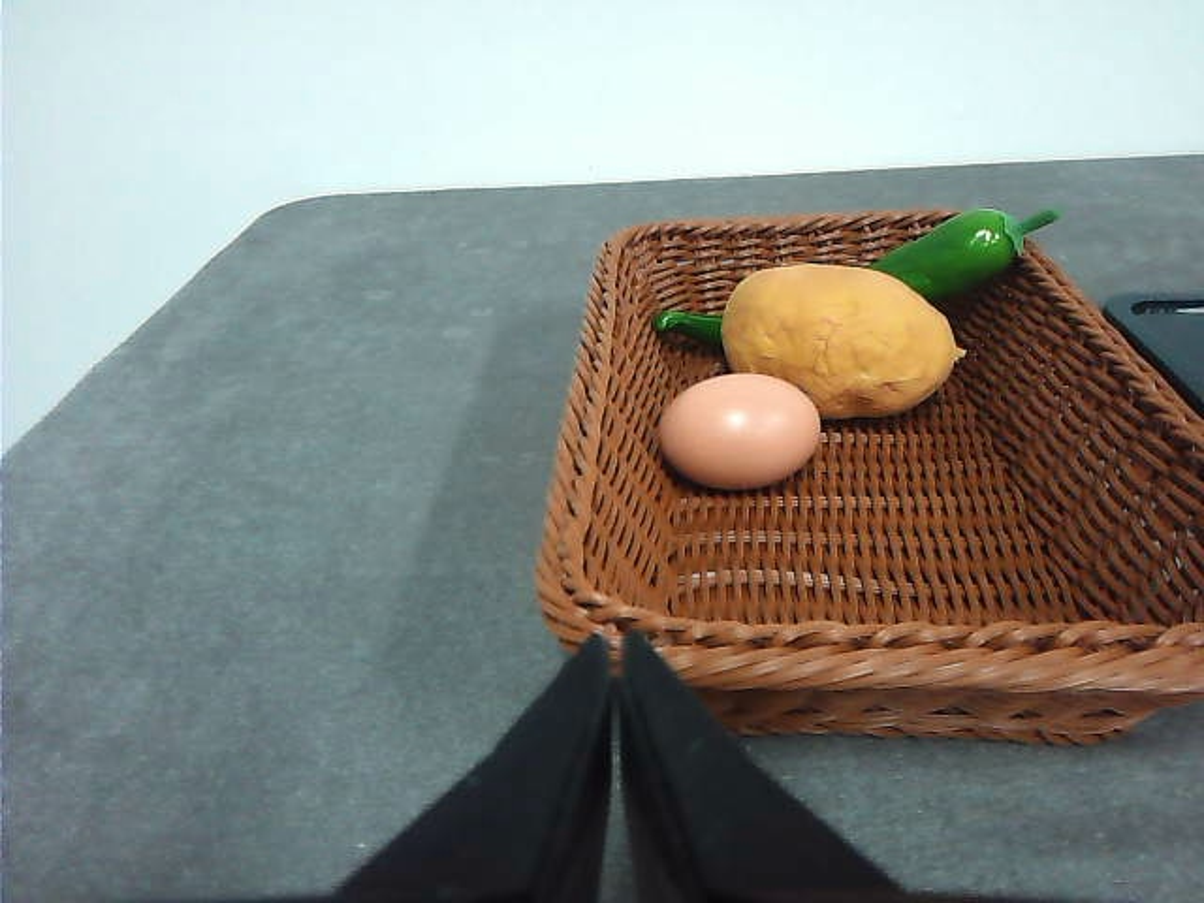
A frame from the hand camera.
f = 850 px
> 2 centimeters of clearance, enough for the egg?
a: No
b: Yes
a: No
> Can you estimate how long the egg is?
a: 5.8 centimeters
b: 8.2 centimeters
a: 5.8 centimeters
> When you look at this picture and think about how far things are from the camera, which would you say is nearer, the green pepper seen at (971, 245) or the wicker basket?
a: the green pepper
b: the wicker basket
b: the wicker basket
> what's the real distance the egg seen at (738, 431) to the green pepper seen at (971, 245)
a: 14.8 centimeters
b: 28.7 centimeters
a: 14.8 centimeters
